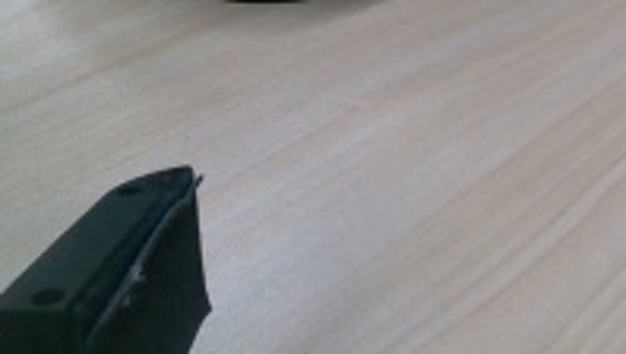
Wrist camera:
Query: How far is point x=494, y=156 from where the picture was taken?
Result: Approximately 19.9 cm
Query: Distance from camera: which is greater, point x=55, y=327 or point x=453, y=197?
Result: Point x=453, y=197
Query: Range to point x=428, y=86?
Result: Approximately 20.9 cm
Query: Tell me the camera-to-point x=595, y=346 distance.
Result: Approximately 17.2 cm
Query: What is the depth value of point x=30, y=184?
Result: Approximately 16.8 cm
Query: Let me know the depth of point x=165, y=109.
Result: Approximately 18.6 cm
